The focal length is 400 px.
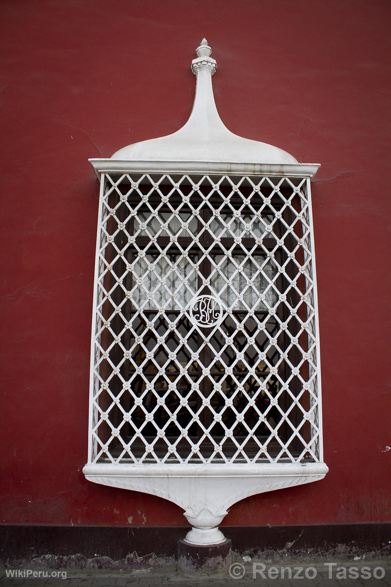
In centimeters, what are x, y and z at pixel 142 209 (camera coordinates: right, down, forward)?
(-38, -60, 285)

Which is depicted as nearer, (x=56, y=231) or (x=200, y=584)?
(x=200, y=584)

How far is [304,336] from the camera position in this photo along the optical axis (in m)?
2.75

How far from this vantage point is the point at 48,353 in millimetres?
2625

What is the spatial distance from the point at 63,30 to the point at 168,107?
983mm

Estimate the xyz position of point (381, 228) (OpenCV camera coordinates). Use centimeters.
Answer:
(133, -47, 283)

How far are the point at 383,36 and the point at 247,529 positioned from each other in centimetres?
368

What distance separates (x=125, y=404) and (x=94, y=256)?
3.37 feet

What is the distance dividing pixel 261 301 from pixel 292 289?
234mm

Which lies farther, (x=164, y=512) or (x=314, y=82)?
(x=314, y=82)

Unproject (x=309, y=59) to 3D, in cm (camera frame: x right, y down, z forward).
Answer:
(86, -177, 299)

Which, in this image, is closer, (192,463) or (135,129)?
(192,463)

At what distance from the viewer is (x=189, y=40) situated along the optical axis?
2971 mm

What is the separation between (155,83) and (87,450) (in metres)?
2.61

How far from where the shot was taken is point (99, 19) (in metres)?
2.97

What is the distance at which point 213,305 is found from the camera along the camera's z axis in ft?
8.46

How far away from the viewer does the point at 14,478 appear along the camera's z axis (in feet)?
8.30

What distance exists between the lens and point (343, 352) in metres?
2.69

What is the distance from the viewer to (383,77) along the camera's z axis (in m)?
2.99

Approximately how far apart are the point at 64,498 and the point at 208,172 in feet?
7.53

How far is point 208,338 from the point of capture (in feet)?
7.98
